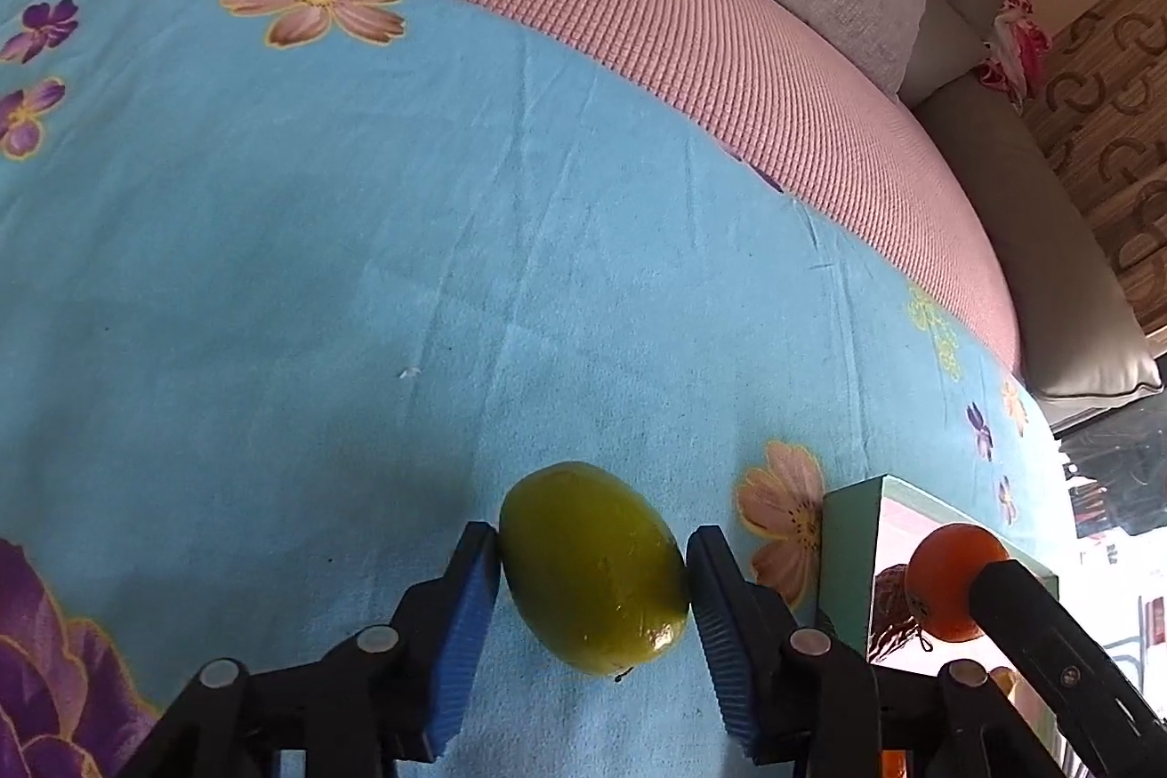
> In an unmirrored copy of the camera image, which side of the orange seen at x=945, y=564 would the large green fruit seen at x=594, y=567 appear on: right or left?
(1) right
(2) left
2
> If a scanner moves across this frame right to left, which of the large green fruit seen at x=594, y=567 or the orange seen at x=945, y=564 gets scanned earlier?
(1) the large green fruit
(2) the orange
2
